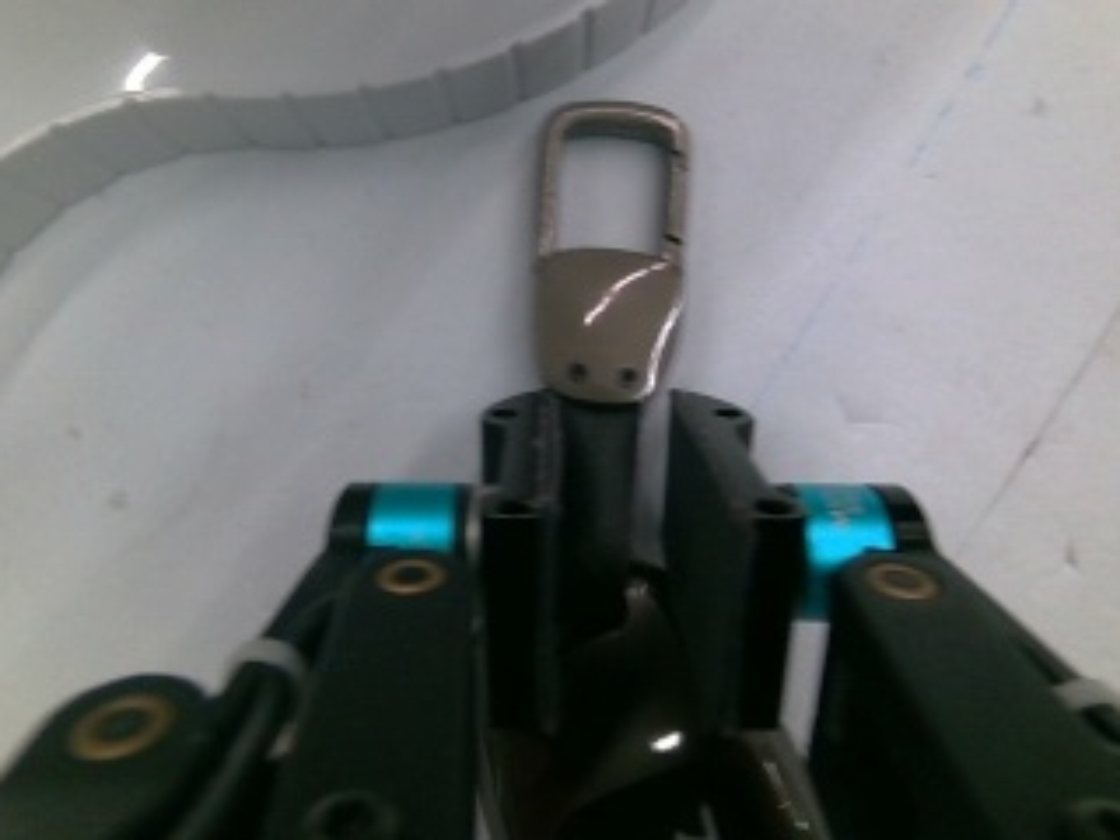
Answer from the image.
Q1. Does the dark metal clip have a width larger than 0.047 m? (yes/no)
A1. No.

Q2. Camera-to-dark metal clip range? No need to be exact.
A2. Roughly 0.09 m.

